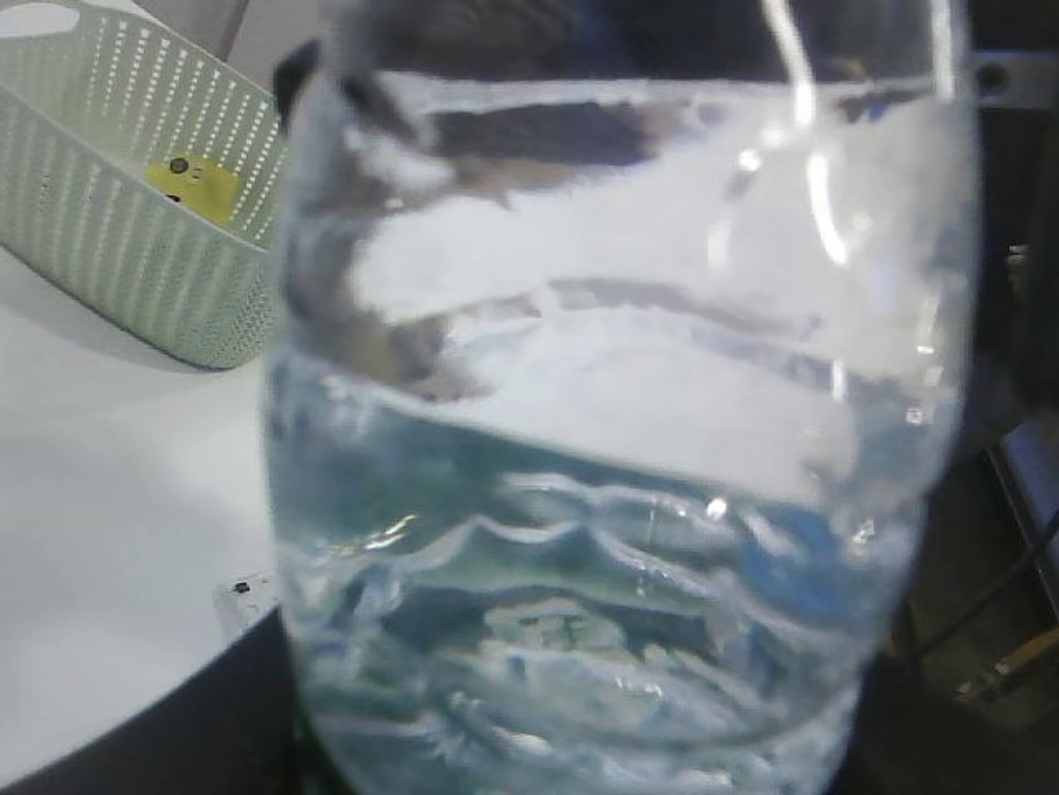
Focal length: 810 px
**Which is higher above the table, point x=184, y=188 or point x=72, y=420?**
point x=184, y=188

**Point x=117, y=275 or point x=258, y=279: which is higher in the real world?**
point x=258, y=279

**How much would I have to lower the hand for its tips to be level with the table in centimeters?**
22.5

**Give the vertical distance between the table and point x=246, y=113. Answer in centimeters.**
6.8

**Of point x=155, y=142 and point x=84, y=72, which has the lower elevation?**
point x=155, y=142

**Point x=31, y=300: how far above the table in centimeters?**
0.0

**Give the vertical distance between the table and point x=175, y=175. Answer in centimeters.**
2.8

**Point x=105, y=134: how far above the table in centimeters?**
2.0

